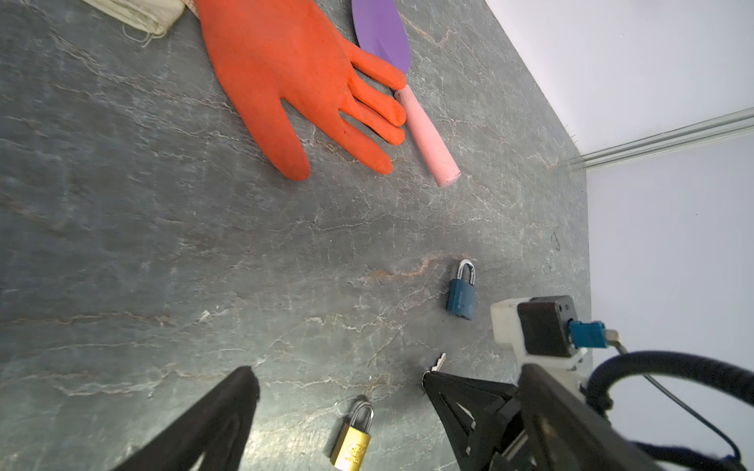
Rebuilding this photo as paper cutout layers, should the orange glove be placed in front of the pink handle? Yes
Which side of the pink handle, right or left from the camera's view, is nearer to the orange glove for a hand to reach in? Left
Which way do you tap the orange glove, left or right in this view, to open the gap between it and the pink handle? Left
